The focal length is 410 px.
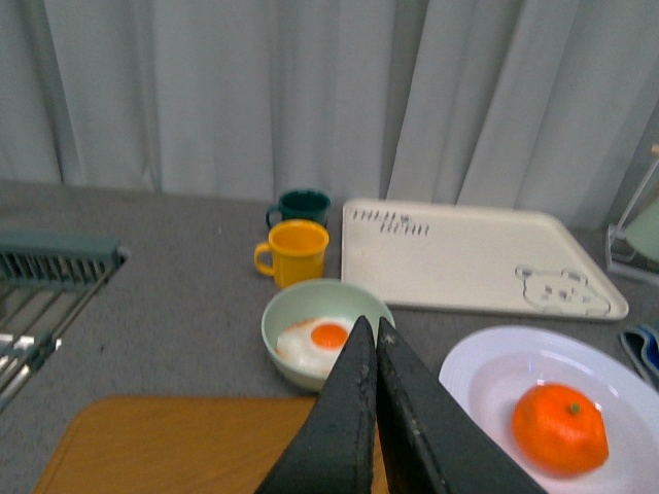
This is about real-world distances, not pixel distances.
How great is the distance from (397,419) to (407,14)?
0.629 m

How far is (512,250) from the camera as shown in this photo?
2.133 feet

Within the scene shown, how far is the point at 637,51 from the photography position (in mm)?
563

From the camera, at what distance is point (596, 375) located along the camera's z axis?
414 mm

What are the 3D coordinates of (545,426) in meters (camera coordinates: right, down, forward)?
(0.176, 0.141, 0.332)

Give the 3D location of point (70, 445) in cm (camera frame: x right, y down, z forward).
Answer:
(-21.4, 15.9, 33.7)

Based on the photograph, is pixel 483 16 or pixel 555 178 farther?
pixel 555 178

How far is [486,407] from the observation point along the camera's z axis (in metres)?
0.398

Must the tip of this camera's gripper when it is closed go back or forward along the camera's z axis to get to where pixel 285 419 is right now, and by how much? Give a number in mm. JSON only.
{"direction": "forward", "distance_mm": 265}

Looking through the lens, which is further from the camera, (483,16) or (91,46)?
(91,46)

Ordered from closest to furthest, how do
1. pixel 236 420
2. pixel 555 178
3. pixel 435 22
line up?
pixel 236 420
pixel 435 22
pixel 555 178

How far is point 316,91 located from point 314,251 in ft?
0.934

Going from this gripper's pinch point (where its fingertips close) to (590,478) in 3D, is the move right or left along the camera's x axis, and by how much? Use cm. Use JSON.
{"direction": "right", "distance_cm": 20.8}

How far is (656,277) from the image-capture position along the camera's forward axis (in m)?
0.602

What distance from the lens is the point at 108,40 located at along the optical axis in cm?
61.1

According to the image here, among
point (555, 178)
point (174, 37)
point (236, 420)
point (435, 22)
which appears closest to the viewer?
point (236, 420)

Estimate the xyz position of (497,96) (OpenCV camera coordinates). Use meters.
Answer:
(0.250, -0.232, 0.604)

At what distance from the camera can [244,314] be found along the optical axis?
496 mm

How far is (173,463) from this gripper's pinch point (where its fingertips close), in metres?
0.304

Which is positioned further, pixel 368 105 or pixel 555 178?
pixel 555 178

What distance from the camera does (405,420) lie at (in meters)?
0.070

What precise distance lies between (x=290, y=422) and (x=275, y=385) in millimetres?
53

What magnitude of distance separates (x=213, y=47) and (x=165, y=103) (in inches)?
4.95

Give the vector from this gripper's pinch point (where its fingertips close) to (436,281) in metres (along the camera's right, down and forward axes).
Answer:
(0.139, 0.021, 0.470)

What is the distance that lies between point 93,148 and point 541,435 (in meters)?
0.768

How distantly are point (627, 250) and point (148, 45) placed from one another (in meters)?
0.818

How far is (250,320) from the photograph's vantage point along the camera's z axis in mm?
488
